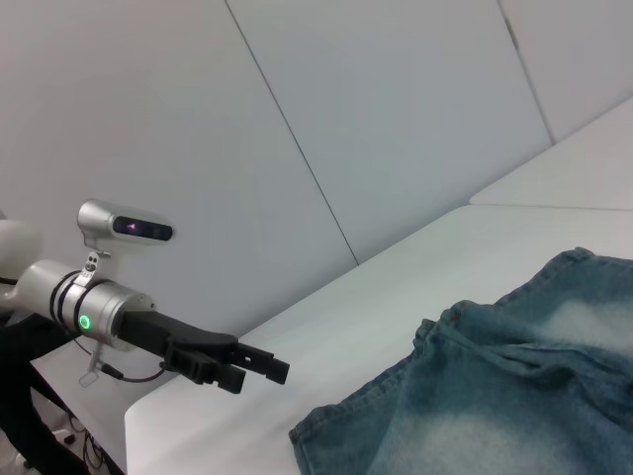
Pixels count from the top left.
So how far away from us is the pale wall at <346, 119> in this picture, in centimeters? Approximately 90.4 cm.
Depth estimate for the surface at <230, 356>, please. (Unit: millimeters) 541 mm, roughly.
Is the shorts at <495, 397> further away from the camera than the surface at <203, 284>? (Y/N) N.
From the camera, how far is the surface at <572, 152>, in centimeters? The camera is 92.7 cm from the surface at <572, 152>.
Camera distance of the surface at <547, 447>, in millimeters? About 375 mm.
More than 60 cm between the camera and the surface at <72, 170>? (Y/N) Y.
